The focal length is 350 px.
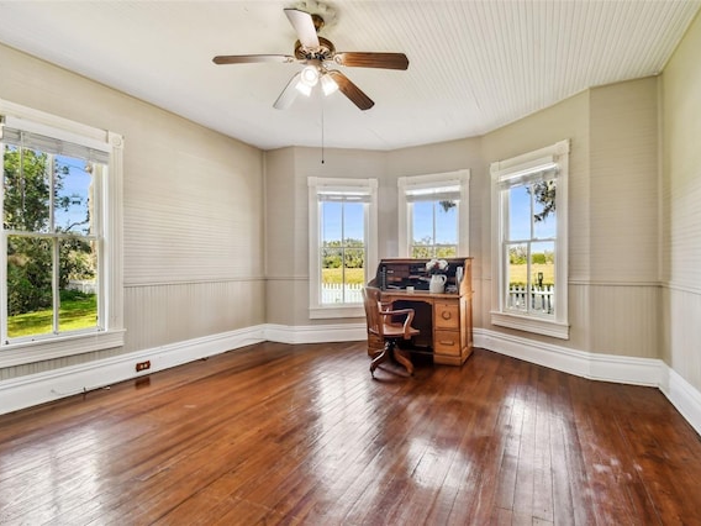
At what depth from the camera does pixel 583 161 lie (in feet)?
11.4

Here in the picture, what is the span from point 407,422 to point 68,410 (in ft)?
8.70

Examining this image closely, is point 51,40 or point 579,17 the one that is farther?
point 51,40

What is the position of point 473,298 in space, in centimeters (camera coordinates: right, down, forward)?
(165, 47, 465)

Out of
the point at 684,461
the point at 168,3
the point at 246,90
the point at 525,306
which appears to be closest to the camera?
the point at 684,461

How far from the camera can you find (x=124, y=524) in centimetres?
162

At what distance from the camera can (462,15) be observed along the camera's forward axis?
2.38 meters

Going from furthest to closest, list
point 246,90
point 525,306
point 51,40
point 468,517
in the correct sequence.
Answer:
1. point 525,306
2. point 246,90
3. point 51,40
4. point 468,517

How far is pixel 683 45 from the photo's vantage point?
258 centimetres

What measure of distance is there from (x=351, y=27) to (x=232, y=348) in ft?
13.1

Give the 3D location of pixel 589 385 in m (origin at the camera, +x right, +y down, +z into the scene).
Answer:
(2.23, 1.14, 3.19)

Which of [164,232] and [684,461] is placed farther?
[164,232]

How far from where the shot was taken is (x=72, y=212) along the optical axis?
331 cm

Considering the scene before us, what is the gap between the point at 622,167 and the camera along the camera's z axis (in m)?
3.26

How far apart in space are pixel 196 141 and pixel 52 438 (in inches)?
129

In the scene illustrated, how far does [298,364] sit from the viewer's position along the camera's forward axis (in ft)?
13.3

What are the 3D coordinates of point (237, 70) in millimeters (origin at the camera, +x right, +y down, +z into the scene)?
(-981, -1682, 3152)

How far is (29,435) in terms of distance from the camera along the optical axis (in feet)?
8.17

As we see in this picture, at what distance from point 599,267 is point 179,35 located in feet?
13.7

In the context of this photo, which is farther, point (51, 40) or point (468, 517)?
point (51, 40)

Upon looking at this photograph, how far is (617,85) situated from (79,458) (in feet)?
16.9

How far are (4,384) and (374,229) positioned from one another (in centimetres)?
408

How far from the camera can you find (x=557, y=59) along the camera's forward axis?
9.46 ft
